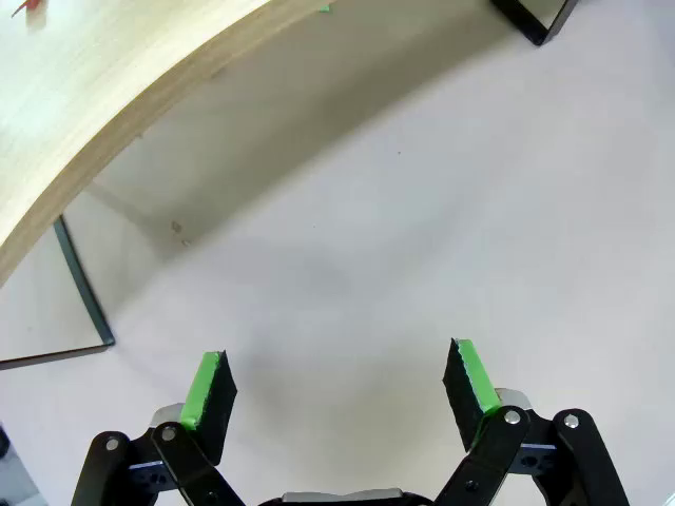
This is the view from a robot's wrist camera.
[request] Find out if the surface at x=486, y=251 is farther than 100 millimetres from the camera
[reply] yes
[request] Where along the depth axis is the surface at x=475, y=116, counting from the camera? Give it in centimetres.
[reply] 23.5 centimetres
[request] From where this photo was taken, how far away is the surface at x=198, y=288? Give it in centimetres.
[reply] 24.6 centimetres
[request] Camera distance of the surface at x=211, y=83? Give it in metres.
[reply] 0.256 metres
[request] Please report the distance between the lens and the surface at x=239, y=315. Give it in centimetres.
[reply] 24.2 centimetres
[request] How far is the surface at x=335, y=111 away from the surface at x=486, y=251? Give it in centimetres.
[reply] 13.5 centimetres
